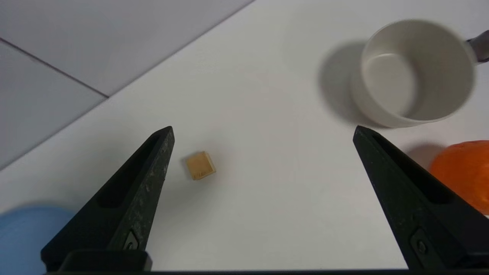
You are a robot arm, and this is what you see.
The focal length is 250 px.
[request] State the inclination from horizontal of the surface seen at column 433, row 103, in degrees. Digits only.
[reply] 76
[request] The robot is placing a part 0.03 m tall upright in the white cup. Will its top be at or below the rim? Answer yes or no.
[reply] Yes
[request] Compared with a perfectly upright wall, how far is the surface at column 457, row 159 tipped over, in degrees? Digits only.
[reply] 15
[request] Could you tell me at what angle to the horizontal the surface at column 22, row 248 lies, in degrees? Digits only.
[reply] 5
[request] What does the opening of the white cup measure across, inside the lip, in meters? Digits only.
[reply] 0.10
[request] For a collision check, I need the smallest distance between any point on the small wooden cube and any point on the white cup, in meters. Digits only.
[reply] 0.18
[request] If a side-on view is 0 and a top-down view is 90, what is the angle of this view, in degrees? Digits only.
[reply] 78
